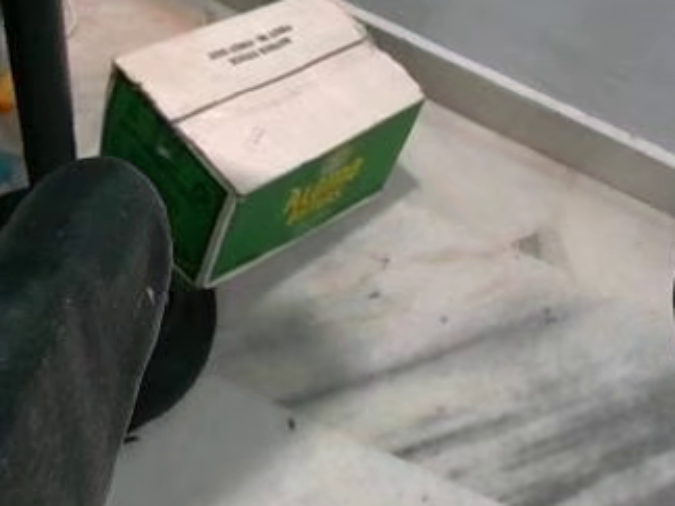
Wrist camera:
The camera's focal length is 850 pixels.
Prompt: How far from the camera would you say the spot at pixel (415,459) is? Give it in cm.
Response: 89

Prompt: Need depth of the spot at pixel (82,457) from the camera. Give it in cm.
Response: 8

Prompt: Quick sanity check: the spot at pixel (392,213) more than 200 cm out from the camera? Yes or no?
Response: no

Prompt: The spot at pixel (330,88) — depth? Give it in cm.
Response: 89

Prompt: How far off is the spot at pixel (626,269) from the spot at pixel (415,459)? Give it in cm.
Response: 40

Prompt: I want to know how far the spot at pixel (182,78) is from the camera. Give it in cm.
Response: 83

